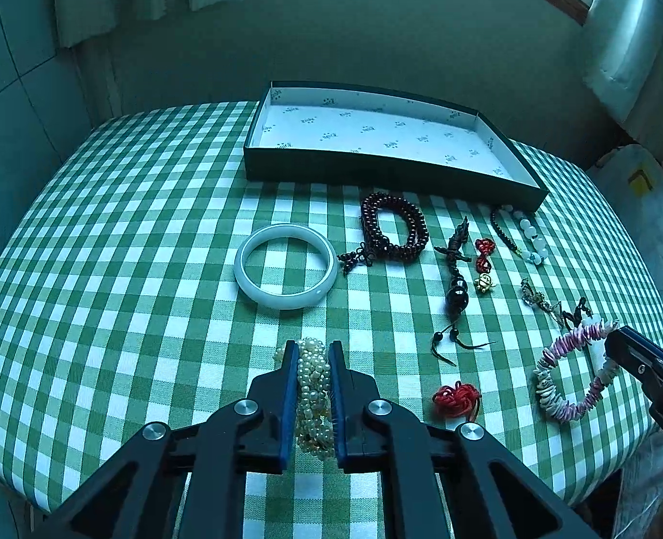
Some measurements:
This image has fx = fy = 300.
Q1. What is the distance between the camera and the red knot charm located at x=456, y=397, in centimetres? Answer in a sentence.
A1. The red knot charm located at x=456, y=397 sits 14 centimetres from the camera.

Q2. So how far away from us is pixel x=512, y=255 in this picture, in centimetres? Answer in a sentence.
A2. Pixel x=512, y=255 sits 24 centimetres from the camera.

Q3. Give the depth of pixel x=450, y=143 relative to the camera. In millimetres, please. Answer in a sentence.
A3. Pixel x=450, y=143 has a depth from the camera of 357 millimetres.

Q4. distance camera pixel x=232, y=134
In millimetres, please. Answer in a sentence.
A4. The distance between the lens and pixel x=232, y=134 is 307 millimetres.

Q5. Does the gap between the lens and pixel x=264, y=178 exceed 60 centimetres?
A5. no

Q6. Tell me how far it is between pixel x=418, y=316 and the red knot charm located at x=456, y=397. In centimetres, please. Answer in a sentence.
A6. The direct distance between pixel x=418, y=316 and the red knot charm located at x=456, y=397 works out to 6 centimetres.

